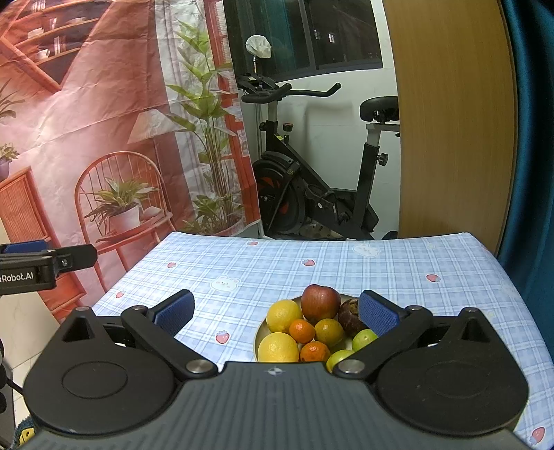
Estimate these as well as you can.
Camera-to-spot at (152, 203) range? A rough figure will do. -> 1033 mm
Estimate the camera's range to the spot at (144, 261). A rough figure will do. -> 666 mm
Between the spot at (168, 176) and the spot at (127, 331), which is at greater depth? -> the spot at (168, 176)
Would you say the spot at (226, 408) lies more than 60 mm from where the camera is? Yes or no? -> no
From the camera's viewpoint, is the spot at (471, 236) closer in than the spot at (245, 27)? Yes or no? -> yes
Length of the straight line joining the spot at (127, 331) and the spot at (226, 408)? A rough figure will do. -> 51 mm
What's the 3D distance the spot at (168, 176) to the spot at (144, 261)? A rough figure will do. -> 516 mm
